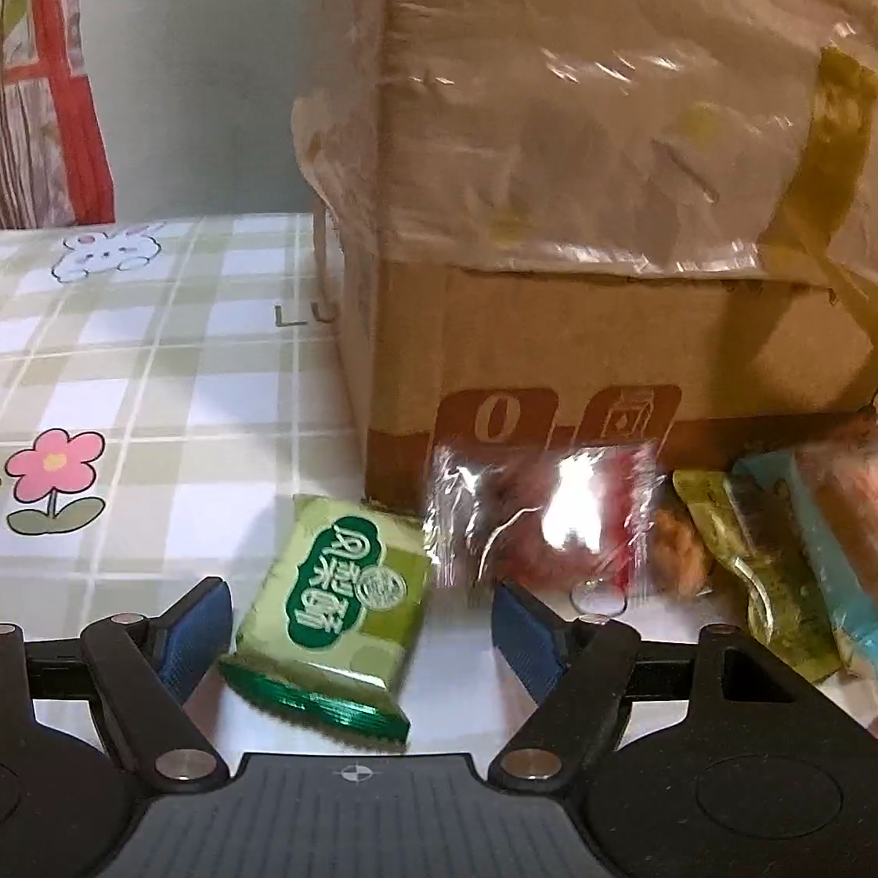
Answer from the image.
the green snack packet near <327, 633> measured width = 1.6 inches
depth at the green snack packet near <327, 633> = 5.4 inches
